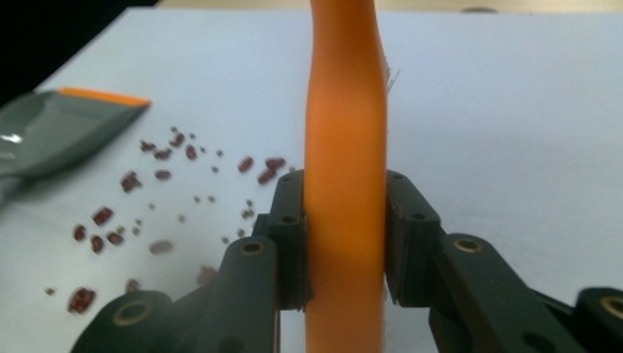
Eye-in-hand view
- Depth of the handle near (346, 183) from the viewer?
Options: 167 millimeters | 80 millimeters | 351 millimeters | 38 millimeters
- 80 millimeters
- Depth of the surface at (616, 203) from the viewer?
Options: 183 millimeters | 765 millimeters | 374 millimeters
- 183 millimeters
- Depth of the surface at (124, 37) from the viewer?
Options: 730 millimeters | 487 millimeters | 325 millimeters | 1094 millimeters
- 487 millimeters
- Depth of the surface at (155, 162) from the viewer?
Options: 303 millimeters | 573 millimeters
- 303 millimeters
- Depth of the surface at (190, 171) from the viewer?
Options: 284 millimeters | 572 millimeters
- 284 millimeters
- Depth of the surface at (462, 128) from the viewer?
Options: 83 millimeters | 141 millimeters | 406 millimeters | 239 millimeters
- 239 millimeters
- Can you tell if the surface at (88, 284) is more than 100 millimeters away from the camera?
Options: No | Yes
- Yes
